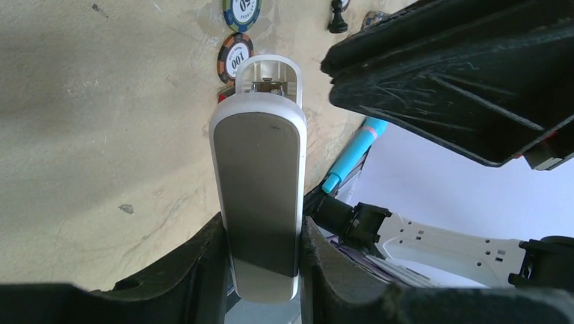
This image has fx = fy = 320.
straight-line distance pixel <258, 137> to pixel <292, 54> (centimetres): 24.9
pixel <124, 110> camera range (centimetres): 18.3
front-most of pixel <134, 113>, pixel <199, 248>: pixel <199, 248>
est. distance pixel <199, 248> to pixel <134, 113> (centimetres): 12.6
